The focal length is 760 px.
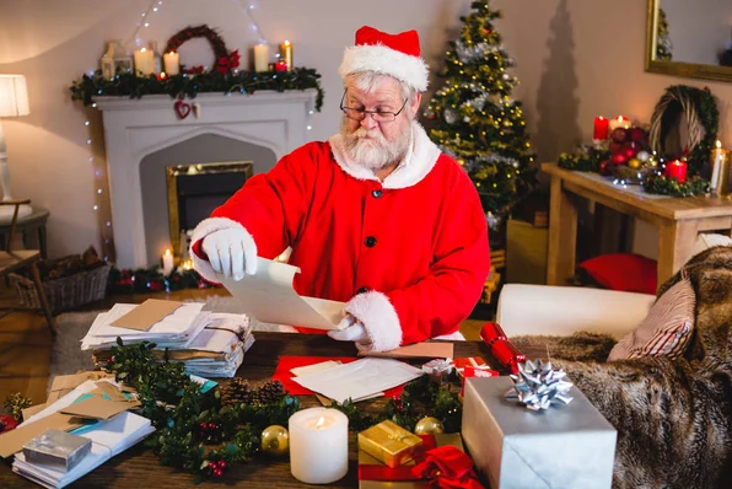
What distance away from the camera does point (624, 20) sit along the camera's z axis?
4.21 m

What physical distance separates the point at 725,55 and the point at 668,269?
1009 millimetres

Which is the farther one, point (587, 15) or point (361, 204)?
point (587, 15)

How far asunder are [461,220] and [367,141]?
1.14 feet

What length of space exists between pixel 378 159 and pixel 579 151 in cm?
225

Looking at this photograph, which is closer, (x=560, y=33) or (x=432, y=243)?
(x=432, y=243)

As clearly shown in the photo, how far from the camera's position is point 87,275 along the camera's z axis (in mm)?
4477

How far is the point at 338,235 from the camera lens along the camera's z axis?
86.0 inches

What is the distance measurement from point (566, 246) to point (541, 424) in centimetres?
329

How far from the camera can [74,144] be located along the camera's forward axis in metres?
4.91

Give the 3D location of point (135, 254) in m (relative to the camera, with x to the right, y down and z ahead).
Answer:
(-1.50, 0.07, 4.98)

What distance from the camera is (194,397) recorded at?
58.6 inches

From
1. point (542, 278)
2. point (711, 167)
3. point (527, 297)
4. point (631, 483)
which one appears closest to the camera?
point (631, 483)

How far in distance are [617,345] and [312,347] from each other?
991 millimetres

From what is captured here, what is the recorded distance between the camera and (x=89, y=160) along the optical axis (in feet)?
16.3

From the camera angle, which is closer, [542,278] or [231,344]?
[231,344]

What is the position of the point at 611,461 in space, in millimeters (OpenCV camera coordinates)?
(363, 321, 1129)

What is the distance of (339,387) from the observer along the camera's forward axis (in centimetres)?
162

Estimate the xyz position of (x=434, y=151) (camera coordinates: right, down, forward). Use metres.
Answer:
(0.20, -0.28, 2.27)

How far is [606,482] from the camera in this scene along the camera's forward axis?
1134 mm

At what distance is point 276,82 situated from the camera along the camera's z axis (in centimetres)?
479

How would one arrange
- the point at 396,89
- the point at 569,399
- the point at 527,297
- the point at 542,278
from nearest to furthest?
the point at 569,399 → the point at 396,89 → the point at 527,297 → the point at 542,278

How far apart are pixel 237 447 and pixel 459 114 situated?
3.48 m
